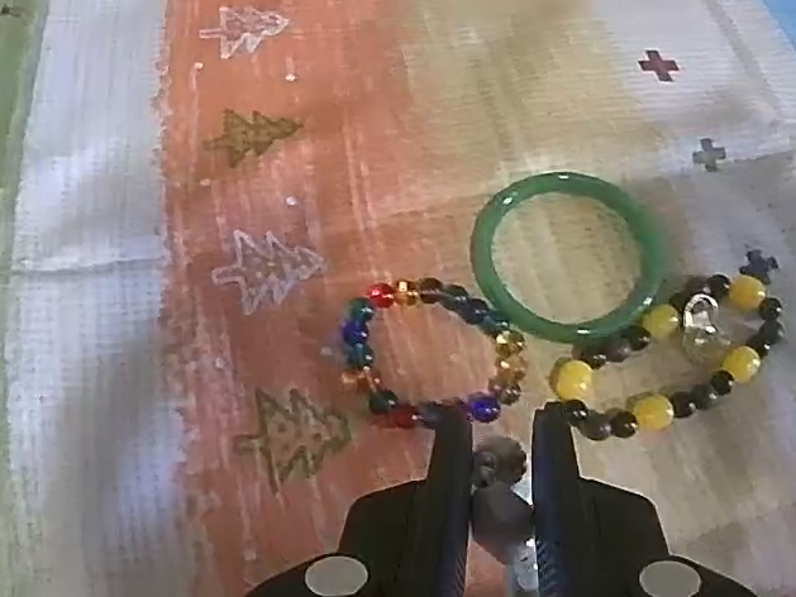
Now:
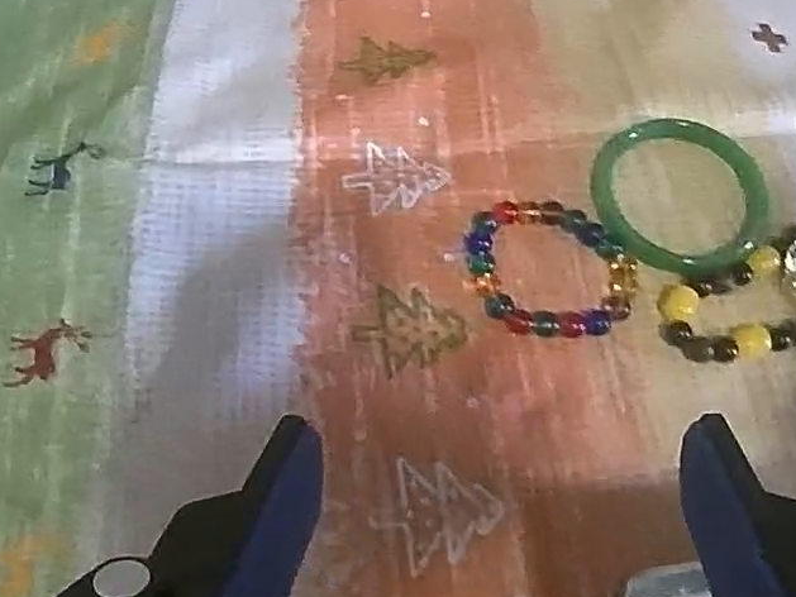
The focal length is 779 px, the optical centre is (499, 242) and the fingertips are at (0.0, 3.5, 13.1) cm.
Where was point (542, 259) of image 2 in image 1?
[424, 344]
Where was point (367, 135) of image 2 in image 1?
[234, 223]
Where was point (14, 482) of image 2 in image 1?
out of view
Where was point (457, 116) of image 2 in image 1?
[327, 192]
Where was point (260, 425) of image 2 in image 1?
[148, 555]
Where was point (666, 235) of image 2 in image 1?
[554, 304]
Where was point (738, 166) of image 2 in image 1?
[630, 216]
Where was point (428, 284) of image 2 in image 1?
[307, 384]
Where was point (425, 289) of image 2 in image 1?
[305, 389]
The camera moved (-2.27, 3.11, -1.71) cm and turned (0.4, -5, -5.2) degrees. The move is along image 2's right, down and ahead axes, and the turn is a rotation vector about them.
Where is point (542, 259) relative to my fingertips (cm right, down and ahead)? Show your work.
In image 1: (424, 344)
Lens distortion: small
Corrected for the turn = (424, 344) rotated by (-0.4, 5, 5.2) degrees = (483, 345)
Shift in y = 345 − 259 = 86 px
Pixels from centre = 345 − 242 = 103 px
Depth = (focal length × move down − pixels from centre × move ahead) ÷ shift = (779 × 3.11 − 103 × (-1.71)) ÷ 86 = (2422.69 − (-176.13)) ÷ 86 = 2598.82 ÷ 86 = 30.2 cm
Right of the camera = (x − centre x) × depth ÷ focal length = (542 − 499) × 30.2 ÷ 779 = 1.7 cm
Down from the camera = (y − centre y) × depth ÷ focal length = (259 − 242) × 30.2 ÷ 779 = 0.7 cm
Offset = (right, down, depth) − fingertips = (1.7, 0.7, 30.2) − (0.0, 3.5, 13.1) = (1.7, -2.8, 17.1) cm
Would closing now pinch that exact spot? no
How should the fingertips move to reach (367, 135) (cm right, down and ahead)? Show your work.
In image 1: (234, 223)
Lens distortion: small
Corrected for the turn = (234, 223) rotated by (-0.4, 5, 5.2) degrees = (310, 209)
Shift in y = 209 − 135 = 74 px
Pixels from centre = 209 − 242 = -33 px
Depth = (focal length × move down − pixels from centre × move ahead) ÷ shift = (779 × 3.11 − (-33) × (-1.71)) ÷ 74 = (2422.69 − 56.43) ÷ 74 = 2366.26 ÷ 74 = 32.0 cm
Right of the camera = (x − centre x) × depth ÷ focal length = (367 − 499) × 32.0 ÷ 779 = -5.4 cm
Down from the camera = (y − centre y) × depth ÷ focal length = (135 − 242) × 32.0 ÷ 779 = -4.4 cm
Offset = (right, down, depth) − fingertips = (-5.4, -4.4, 32.0) − (0.0, 3.5, 13.1) = (-5.4, -7.9, 18.9) cm
Would closing now pinch that exact spot? no
